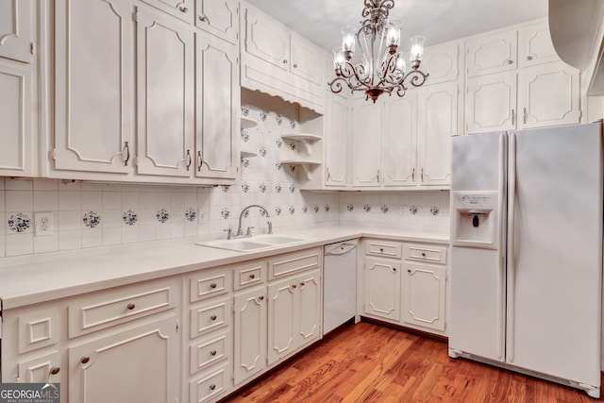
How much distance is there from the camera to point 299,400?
6.40ft

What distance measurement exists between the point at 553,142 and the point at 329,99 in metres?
1.85

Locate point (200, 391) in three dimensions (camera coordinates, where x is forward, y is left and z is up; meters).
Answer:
(1.73, 0.53, -1.00)

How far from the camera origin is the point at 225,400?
6.29 feet

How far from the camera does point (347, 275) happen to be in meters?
2.92

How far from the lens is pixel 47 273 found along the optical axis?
4.64 feet

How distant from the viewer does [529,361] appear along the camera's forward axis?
2.16 metres

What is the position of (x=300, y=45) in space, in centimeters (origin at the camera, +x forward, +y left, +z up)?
(283, 1, 134)

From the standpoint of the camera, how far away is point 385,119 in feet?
10.7

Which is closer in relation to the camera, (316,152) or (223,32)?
(223,32)

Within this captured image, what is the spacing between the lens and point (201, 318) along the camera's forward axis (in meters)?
1.72

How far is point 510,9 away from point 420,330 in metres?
2.60

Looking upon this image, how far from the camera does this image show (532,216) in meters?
2.13

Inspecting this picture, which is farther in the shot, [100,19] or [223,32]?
[223,32]

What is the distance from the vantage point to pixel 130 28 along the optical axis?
5.48ft

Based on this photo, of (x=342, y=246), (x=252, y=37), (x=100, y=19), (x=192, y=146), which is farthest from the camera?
(x=342, y=246)

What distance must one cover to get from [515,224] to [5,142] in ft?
9.08

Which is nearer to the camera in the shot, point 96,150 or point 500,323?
point 96,150

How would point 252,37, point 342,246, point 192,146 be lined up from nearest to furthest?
point 192,146, point 252,37, point 342,246

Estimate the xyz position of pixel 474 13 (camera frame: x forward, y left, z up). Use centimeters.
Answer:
(245, -129, 140)

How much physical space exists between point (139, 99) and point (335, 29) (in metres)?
1.76

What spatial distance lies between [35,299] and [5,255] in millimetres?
577

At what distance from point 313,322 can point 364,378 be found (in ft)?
1.74
